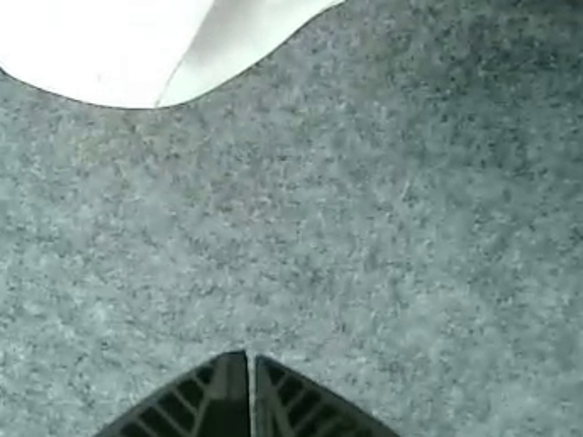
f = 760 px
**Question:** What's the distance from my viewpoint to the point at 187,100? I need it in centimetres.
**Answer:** 20.3 cm

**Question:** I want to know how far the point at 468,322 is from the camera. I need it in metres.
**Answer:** 0.212 m

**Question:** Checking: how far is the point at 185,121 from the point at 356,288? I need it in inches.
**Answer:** 2.6 in

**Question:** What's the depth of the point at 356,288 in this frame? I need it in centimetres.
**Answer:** 21.2 cm

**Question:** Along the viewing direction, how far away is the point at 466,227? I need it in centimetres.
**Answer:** 20.5 cm

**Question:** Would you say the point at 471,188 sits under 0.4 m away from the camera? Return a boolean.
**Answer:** true

